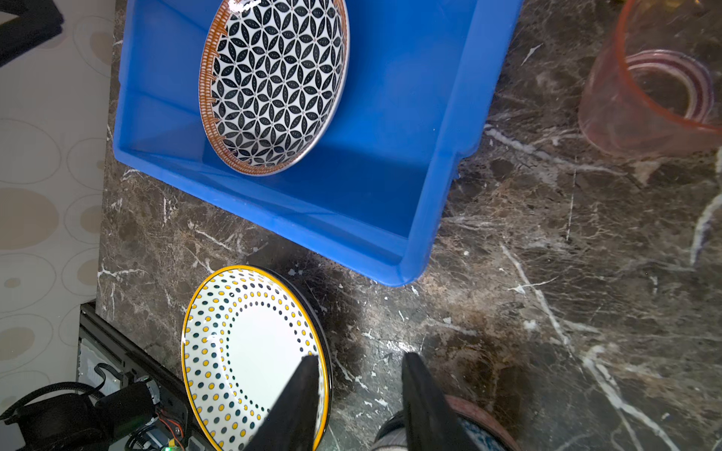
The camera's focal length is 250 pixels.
axial distance tip to the dotted plate @ (250, 351) (mm):
146
the dotted plate @ (250, 351) offset left or right (mm):
left by 130
